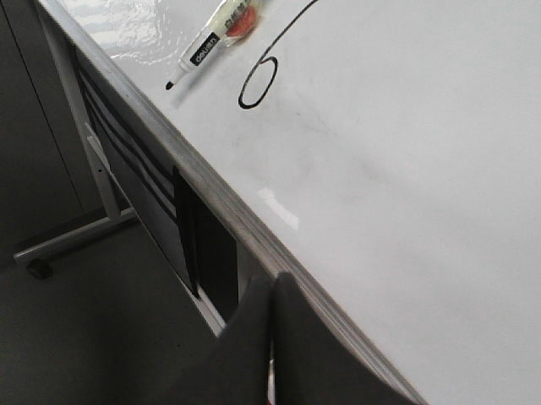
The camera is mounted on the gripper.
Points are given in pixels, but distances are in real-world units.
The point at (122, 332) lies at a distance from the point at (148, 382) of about 16.6 cm.
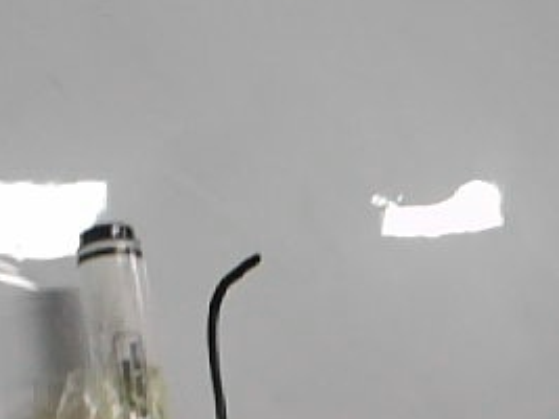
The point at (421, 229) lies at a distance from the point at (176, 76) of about 10.1 cm.
